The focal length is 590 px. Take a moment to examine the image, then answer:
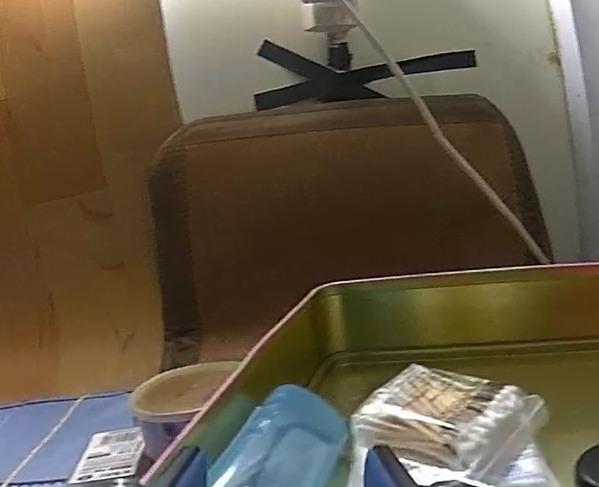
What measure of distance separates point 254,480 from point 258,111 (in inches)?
15.54

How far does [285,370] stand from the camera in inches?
14.59

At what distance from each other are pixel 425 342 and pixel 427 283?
47 mm

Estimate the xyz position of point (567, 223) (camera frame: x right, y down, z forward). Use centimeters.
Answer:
(29.4, -2.8, 61.0)

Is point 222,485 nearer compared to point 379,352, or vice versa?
point 222,485

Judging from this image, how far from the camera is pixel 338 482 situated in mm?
272

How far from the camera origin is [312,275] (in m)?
0.546

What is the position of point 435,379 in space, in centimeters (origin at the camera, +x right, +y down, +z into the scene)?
(7.6, 7.4, 31.7)

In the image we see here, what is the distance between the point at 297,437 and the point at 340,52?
1.308ft

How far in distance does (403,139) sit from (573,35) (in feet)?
0.744

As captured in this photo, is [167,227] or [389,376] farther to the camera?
[167,227]

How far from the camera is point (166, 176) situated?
1.841 feet

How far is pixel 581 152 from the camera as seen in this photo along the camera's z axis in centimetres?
58.5

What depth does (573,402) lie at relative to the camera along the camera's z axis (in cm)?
34.0

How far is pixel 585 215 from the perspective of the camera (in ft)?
1.970

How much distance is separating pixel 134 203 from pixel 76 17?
0.666 feet

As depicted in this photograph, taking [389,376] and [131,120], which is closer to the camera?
[389,376]

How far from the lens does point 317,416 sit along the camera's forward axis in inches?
12.46

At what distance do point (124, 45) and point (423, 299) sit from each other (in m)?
0.375

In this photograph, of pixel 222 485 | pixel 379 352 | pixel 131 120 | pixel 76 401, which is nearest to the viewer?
pixel 222 485

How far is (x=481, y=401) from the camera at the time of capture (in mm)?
286

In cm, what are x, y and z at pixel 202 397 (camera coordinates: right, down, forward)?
(-5.6, 8.8, 33.3)

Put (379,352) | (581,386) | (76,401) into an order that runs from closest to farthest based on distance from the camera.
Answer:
(581,386)
(379,352)
(76,401)
